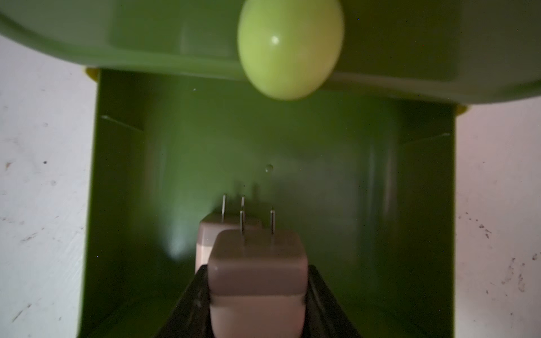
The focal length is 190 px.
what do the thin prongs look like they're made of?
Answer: metal, by the look of it
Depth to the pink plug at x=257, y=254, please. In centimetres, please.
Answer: 7.5 centimetres.
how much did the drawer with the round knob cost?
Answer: can't tell from the photo
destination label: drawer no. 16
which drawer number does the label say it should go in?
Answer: drawer no. 16
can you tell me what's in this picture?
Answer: a gripper is holding a pale pinkish block with thin prongs over an open green drawer that has a round light green knob.
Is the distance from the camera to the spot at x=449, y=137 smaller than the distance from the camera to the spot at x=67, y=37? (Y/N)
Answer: N.
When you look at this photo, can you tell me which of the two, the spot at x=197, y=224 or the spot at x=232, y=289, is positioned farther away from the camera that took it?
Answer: The spot at x=197, y=224.
